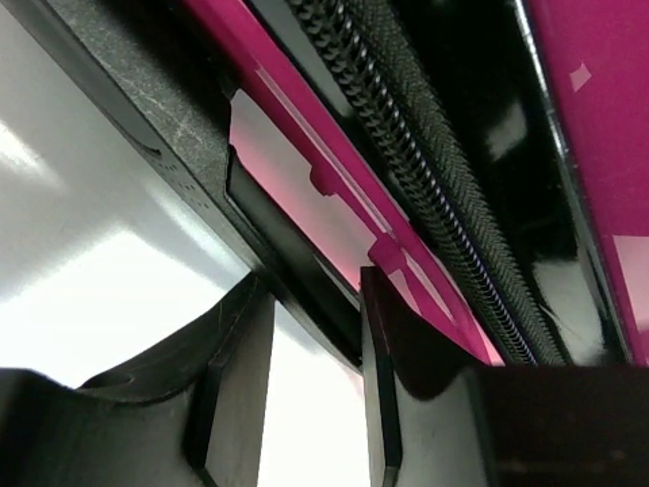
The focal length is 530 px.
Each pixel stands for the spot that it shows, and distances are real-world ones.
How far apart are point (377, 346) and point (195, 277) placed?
3.78 inches

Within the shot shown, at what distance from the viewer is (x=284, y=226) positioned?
0.117 metres

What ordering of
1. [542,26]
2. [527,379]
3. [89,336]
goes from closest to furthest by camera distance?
[527,379], [542,26], [89,336]

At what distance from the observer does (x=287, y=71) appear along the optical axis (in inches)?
3.71

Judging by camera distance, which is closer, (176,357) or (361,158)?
(176,357)

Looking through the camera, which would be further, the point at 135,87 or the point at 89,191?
the point at 89,191

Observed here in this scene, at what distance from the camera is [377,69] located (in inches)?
3.40

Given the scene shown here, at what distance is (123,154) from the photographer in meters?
0.148

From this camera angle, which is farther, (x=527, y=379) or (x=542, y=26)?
(x=542, y=26)

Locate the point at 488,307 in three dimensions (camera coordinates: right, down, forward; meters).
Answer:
(0.042, 0.016, 0.135)

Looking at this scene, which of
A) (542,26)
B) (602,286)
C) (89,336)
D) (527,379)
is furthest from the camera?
(89,336)

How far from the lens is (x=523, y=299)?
13.1 cm

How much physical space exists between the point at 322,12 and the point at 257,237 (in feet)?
0.169

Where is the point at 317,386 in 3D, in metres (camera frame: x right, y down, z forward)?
(-0.003, 0.058, 0.218)

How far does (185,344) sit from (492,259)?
0.070m

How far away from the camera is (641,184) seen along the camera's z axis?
0.090 m

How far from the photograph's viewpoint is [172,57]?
0.094m

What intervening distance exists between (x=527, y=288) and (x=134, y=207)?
0.360 feet

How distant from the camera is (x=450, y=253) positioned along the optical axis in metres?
0.121

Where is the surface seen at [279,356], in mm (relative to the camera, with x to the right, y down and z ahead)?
(-7, 19, 89)

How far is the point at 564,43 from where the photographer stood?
0.245 ft

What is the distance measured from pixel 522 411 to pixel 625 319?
0.107m
